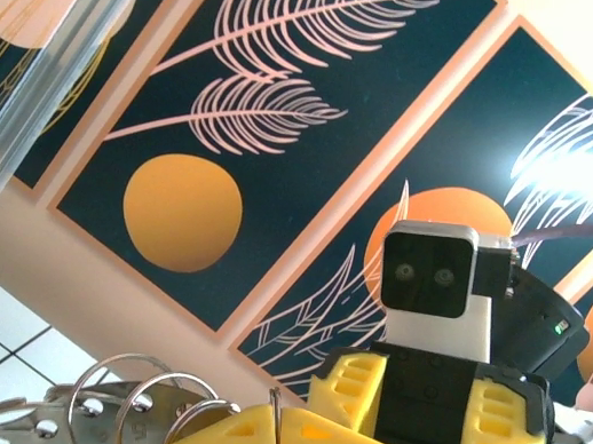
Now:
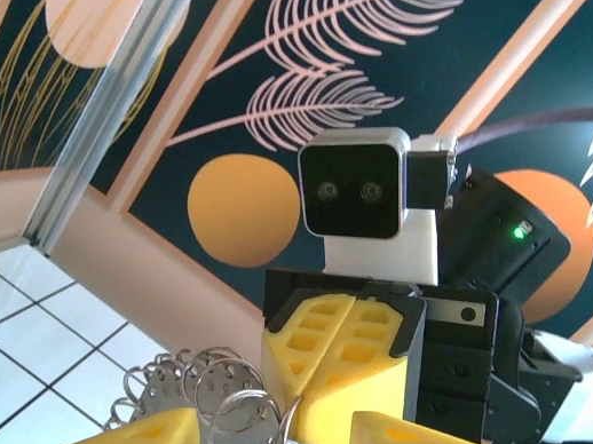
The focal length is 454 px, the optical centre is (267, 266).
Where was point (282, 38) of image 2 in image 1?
[231, 40]
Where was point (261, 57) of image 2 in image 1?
[209, 58]
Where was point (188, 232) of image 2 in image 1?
[122, 234]
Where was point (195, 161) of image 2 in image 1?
[133, 159]
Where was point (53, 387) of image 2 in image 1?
out of view
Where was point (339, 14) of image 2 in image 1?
[288, 23]
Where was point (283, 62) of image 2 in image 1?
[231, 64]
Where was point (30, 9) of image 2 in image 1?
out of view
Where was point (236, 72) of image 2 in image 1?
[182, 70]
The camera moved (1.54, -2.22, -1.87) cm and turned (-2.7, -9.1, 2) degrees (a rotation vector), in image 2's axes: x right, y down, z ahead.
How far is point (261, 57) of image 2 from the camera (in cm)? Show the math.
Match in image 1: (209, 58)
Lens distortion: small
With the camera's turn undone = (209, 58) rotated by (2.7, 9.1, -2) degrees = (273, 34)
Shift in y = 34 - 57 = -23 px
Pixels from centre = 34 - 266 = -232 px
Depth = (focal length · move down - pixels from centre · move ahead) / shift = (454 · (-2.22) - (-232) · (-1.87)) / (-23) = (-1007.88 - 433.84) / (-23) = -1441.72 / (-23) = 62.7 cm
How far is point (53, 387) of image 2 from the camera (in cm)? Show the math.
Match in image 1: out of view, so can't triangulate
Depth ≈ 51.0 cm
